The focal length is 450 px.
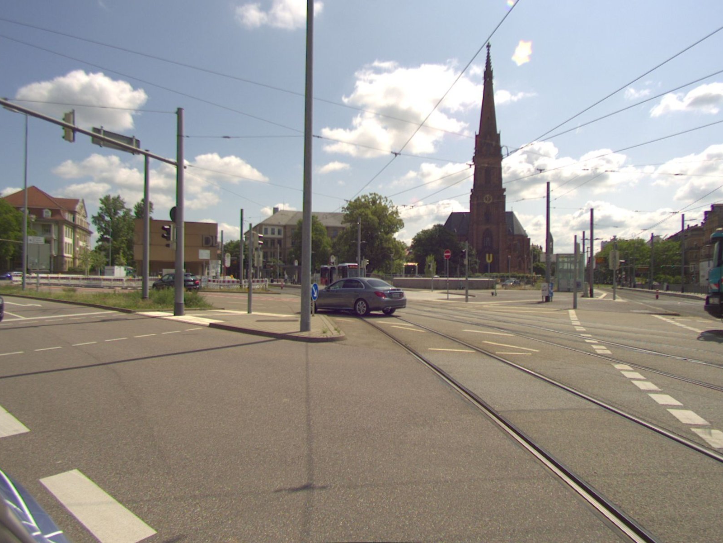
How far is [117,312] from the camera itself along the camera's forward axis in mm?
18208

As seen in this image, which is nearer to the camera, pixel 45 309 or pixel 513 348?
pixel 513 348

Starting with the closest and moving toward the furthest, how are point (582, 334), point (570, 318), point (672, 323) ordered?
point (582, 334) → point (672, 323) → point (570, 318)

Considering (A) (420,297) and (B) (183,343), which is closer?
(B) (183,343)

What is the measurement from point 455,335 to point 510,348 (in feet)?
7.12

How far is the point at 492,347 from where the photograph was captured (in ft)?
30.7

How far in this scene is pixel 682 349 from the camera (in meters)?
9.11

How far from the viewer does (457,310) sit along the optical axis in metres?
21.1

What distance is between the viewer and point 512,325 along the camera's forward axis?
1404 centimetres

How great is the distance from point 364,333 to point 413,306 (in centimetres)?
454

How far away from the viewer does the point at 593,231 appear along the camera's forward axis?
122 ft

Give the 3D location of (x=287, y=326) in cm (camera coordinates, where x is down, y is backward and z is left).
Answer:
(145, -1244, 203)

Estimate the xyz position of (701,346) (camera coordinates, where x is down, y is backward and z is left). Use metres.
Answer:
(1.59, -9.61, -7.41)

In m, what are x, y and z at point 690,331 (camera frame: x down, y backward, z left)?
(1.68, -12.75, -9.51)

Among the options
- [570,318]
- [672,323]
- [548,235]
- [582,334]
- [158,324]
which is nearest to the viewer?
[582,334]

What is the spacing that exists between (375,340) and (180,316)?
8.88 metres

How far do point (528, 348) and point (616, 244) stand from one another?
29.4 m

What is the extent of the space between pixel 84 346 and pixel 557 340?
10803mm

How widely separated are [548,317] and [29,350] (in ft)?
53.9

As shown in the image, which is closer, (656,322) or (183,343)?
(183,343)

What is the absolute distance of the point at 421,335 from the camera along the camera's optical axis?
11301mm

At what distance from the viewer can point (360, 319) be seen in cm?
1627

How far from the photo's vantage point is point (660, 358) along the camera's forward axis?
317 inches
